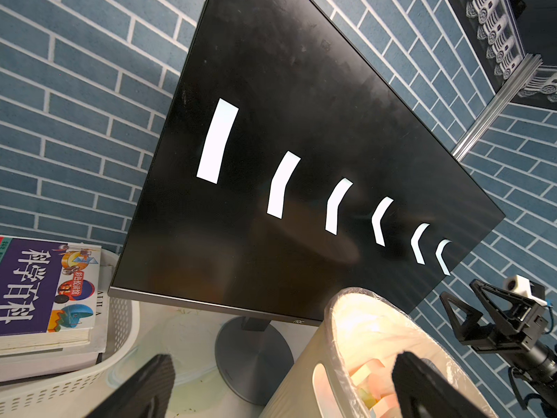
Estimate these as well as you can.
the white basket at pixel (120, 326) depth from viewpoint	407 millimetres
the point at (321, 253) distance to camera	369 millimetres
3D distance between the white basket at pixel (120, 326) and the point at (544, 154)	1081 millimetres
